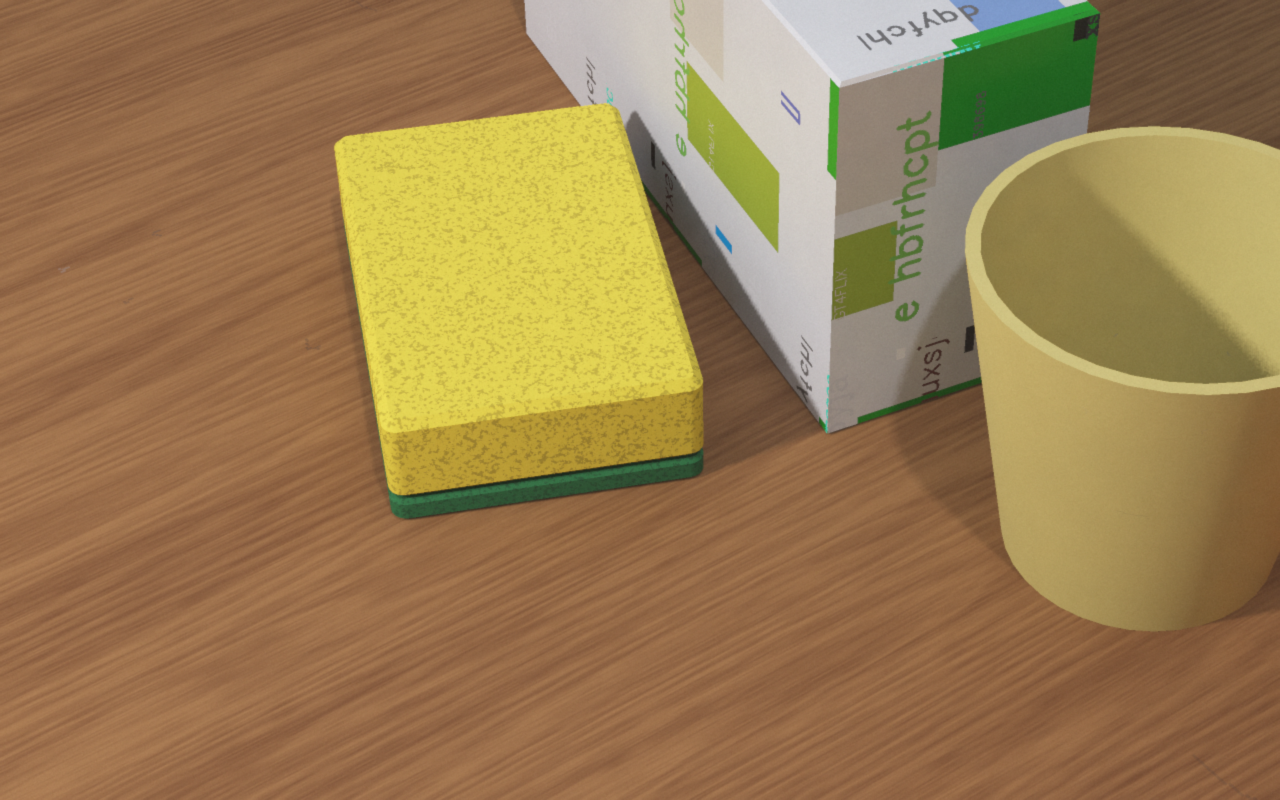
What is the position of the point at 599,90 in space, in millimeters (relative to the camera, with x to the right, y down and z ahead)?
(-10, -78, 652)

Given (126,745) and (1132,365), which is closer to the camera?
(126,745)

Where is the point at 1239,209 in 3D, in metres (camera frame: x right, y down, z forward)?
(0.123, -0.039, 0.533)

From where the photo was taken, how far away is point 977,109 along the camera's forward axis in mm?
533

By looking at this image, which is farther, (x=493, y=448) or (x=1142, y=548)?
(x=493, y=448)

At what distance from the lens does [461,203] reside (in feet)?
1.955

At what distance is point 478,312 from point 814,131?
0.087 metres

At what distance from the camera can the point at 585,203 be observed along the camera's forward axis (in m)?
0.595

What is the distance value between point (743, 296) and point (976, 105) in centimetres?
8.9

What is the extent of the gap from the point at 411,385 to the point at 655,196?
0.366 ft

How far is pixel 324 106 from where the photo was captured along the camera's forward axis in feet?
2.211

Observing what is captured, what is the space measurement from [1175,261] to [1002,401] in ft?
0.207

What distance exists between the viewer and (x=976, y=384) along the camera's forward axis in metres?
0.588

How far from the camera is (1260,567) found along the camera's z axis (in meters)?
0.526

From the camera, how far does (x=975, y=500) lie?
1.838 feet

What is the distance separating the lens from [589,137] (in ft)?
2.014

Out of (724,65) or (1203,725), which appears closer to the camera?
(1203,725)
